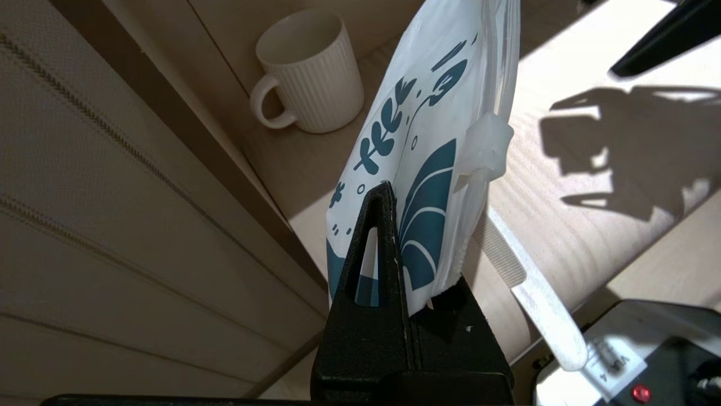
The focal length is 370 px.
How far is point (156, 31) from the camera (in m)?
0.33
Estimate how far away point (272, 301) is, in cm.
87.8
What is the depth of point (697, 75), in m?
0.33
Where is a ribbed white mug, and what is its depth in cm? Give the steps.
Position in the image: (315, 76)
Edge pixels: (265, 71), (359, 71)
Size in pixels = 359 - 265 = 94 px
Physical size ~ 9.5 cm
Distance from the camera = focal length * physical size / size in pixels = 370 * 9.5 / 94 = 37.4 cm
